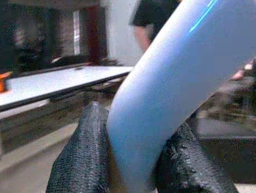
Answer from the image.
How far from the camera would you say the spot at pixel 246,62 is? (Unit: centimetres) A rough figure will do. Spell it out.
seven centimetres

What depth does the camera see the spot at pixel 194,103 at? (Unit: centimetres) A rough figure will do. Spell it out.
seven centimetres

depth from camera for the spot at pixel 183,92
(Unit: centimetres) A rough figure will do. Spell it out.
six centimetres

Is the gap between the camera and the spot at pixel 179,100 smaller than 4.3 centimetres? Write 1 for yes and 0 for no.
0

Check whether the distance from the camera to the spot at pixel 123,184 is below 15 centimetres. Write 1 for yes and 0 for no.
1

